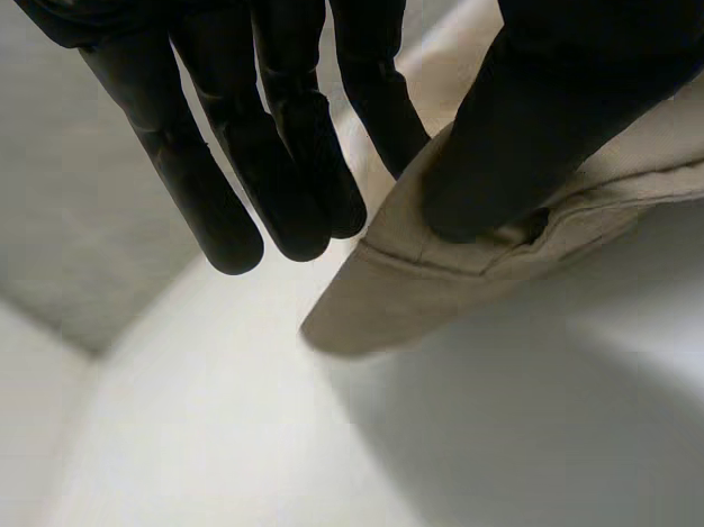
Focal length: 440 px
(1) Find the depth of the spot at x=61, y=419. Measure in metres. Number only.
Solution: 0.523
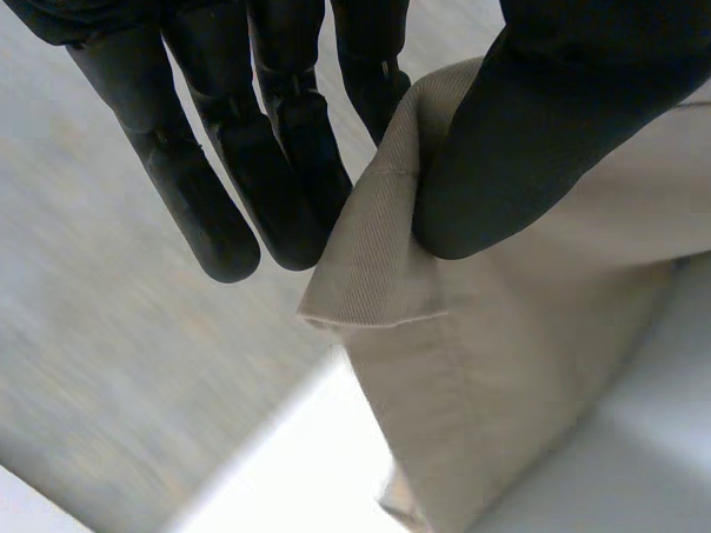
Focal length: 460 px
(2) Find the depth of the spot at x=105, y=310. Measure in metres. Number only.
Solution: 0.531
